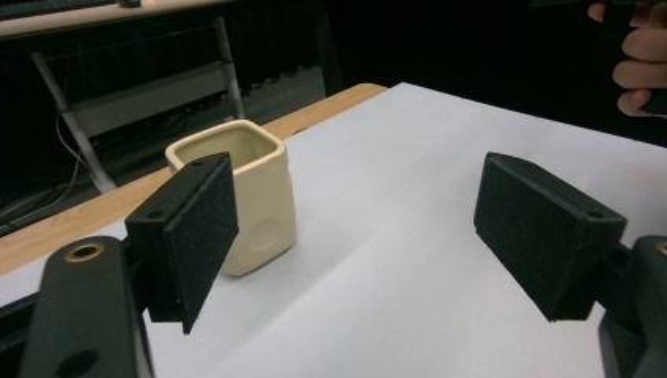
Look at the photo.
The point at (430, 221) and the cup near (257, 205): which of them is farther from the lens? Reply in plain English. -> Of the two, the point at (430, 221) and the cup near (257, 205), the farther is the point at (430, 221).
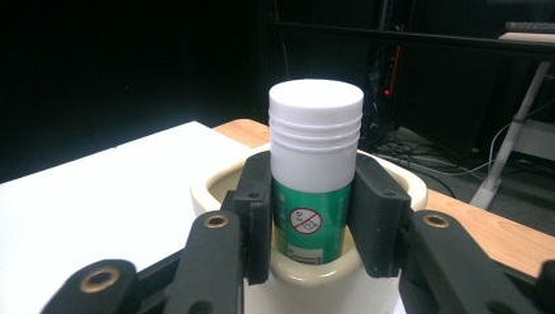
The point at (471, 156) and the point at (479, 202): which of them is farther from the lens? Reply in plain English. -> Of the two, the point at (471, 156) and the point at (479, 202), the farther is the point at (471, 156).
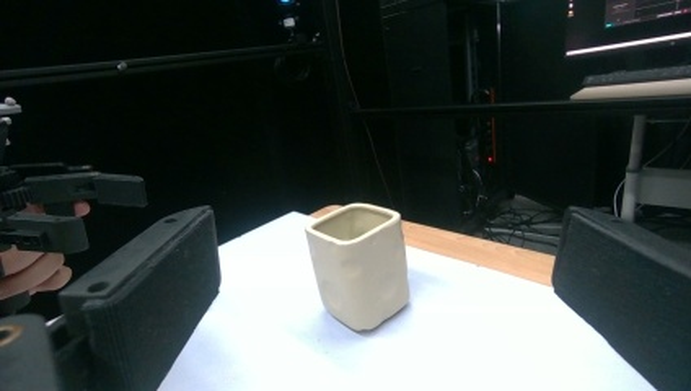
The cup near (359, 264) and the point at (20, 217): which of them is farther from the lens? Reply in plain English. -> Of the two, the cup near (359, 264) and the point at (20, 217), the farther is the cup near (359, 264).
